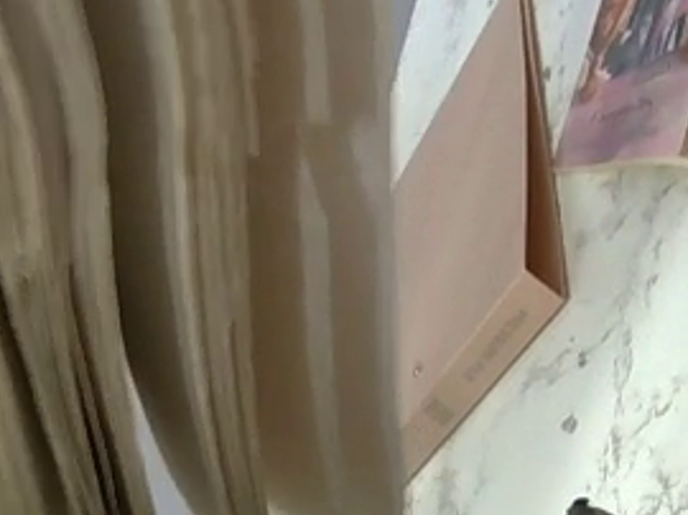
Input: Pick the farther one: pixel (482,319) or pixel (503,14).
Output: Pixel (503,14) is the more distant one.
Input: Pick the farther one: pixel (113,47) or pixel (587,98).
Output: Pixel (587,98) is the more distant one.
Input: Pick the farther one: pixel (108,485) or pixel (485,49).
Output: Pixel (485,49) is the more distant one.
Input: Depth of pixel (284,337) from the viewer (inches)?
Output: Roughly 4.5 inches from the viewpoint.
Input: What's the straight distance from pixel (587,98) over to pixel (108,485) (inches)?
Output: Best guess: 13.9 inches.
